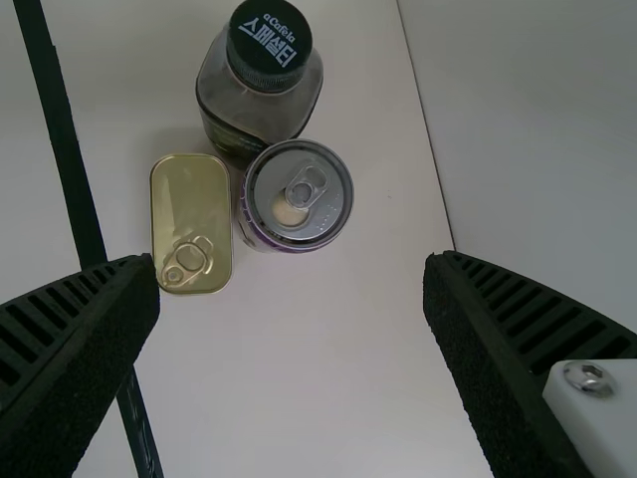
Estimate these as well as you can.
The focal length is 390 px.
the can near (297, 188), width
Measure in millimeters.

Approximately 56mm.

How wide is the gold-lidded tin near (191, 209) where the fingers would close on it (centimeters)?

I'd estimate 5.5cm.

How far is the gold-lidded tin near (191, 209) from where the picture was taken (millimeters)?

Looks like 280mm.

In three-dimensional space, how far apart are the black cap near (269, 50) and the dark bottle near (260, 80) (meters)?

Around 0.014m, point to point.

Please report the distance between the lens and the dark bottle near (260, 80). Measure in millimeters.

Somewhere near 182mm.

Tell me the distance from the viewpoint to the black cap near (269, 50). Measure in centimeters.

It's roughly 17.8cm from the lens.

